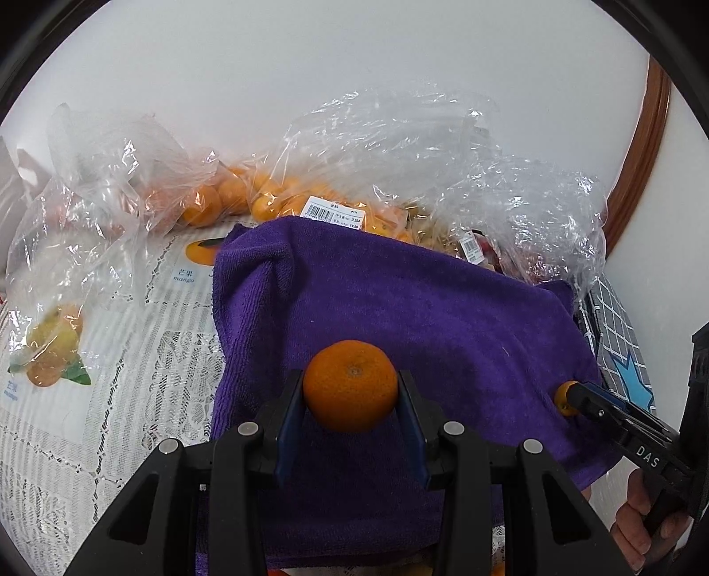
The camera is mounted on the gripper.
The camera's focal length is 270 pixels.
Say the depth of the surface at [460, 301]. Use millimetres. 246
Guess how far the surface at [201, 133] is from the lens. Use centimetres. 24.4
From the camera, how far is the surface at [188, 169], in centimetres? 18.5
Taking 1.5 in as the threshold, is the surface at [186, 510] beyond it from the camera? yes
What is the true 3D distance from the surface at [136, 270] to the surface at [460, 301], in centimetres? 28.0
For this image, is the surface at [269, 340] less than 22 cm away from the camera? yes
